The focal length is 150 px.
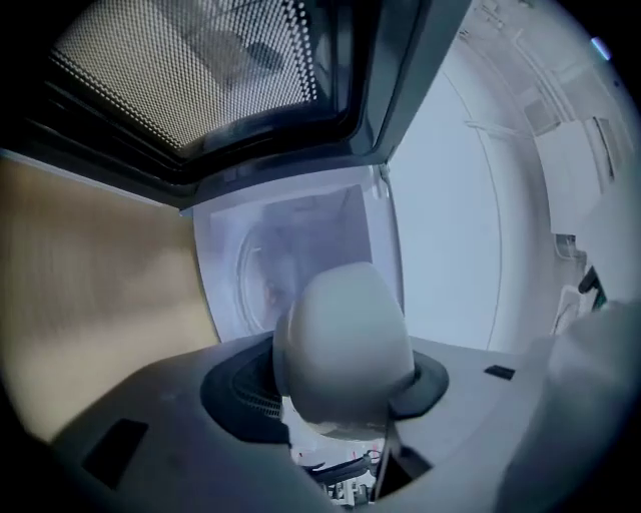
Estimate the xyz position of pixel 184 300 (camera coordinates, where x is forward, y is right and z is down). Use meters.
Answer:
(0.137, -0.161, 0.052)

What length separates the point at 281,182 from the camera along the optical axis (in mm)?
128

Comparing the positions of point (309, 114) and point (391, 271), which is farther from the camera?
point (391, 271)

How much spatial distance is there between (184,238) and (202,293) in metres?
0.074

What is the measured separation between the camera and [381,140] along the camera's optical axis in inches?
3.41

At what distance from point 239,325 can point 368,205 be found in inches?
8.04

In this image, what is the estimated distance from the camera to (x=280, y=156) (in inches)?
3.65

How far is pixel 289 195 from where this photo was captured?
14.2 cm

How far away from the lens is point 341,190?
136 millimetres

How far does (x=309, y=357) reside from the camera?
0.059 m

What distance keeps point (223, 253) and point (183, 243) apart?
0.055 meters

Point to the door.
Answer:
[201, 69]

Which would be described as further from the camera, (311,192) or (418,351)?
(311,192)

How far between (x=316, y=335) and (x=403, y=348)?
0.137ft

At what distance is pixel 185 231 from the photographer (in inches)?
5.94

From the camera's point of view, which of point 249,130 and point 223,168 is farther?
point 223,168

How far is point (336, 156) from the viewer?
102 millimetres

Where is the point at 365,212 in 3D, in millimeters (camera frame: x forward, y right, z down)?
(138, 40, -41)

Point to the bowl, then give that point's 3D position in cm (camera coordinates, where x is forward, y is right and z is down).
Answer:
[346, 336], at (6.2, 1.0, 3.6)
